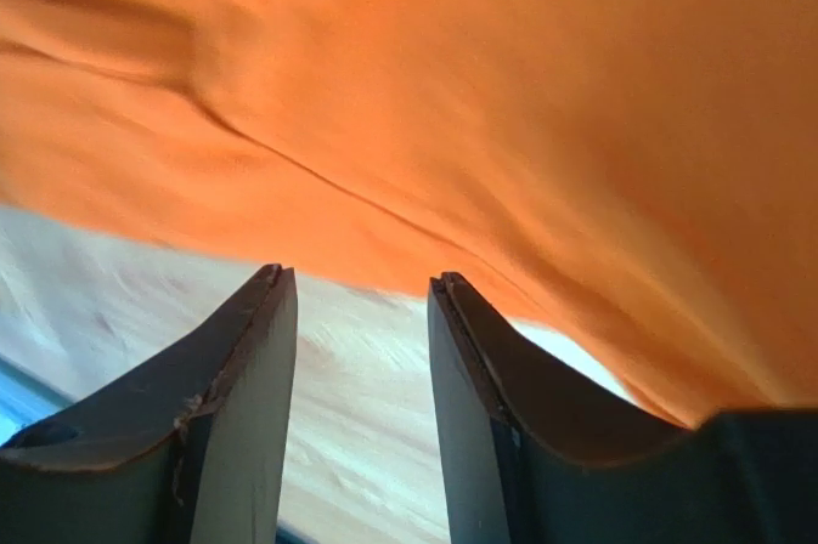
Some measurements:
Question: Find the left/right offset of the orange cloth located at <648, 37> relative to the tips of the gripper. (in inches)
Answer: right: 2.4 in

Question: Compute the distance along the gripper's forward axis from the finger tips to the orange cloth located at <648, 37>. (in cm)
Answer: ~4.7 cm

